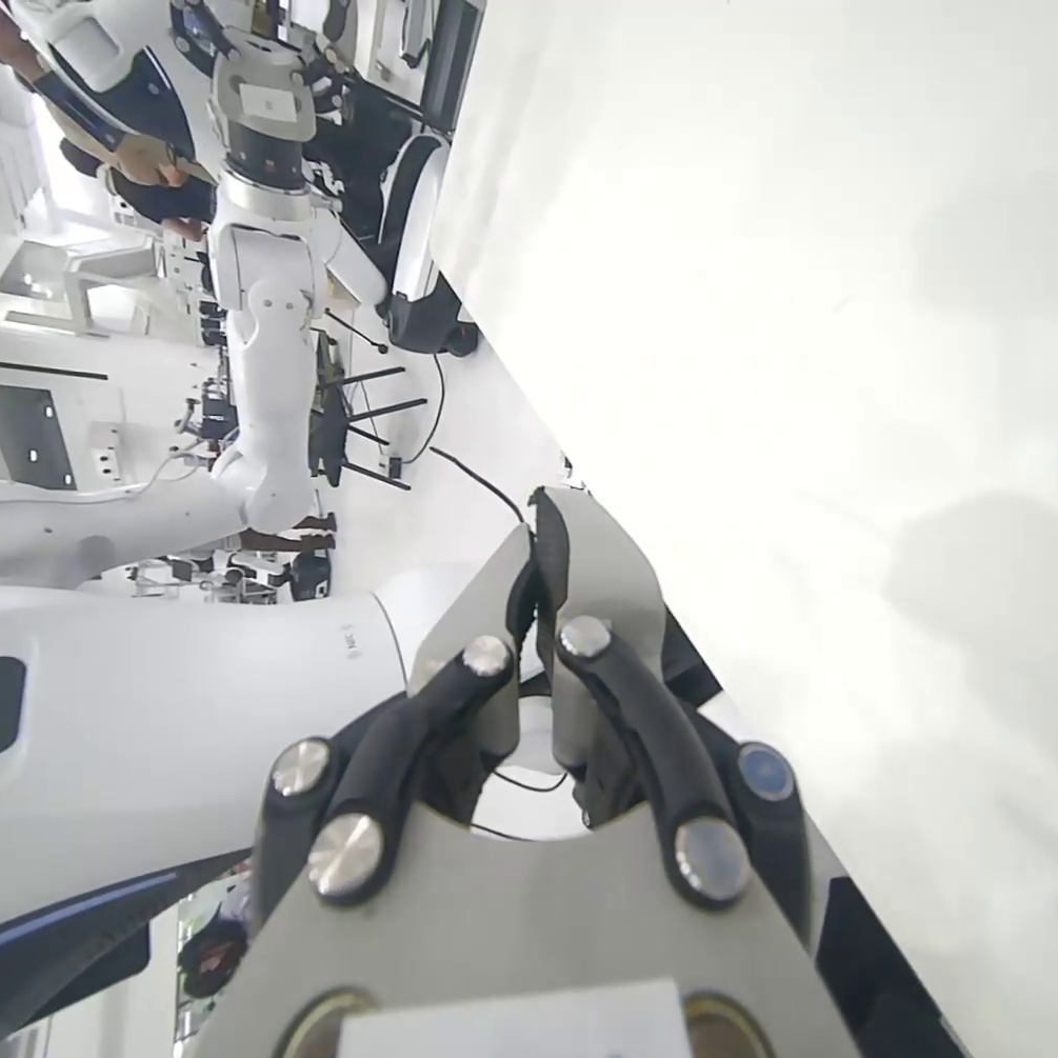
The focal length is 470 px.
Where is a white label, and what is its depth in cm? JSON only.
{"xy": [586, 1047], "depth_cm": 4.3}
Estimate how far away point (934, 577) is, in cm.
18.7
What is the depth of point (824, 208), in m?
0.224
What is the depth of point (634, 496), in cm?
32.7
